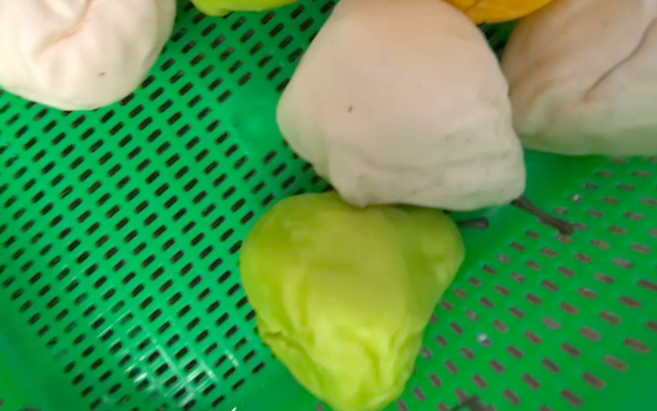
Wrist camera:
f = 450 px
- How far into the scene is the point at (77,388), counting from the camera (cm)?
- approx. 19.6 cm
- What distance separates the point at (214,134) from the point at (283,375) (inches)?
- approx. 4.1 in
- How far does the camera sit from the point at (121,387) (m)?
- approx. 0.198 m
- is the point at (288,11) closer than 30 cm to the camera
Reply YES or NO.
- YES
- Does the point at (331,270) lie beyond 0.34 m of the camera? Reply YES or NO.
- NO
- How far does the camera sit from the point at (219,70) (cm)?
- approx. 19.3 cm
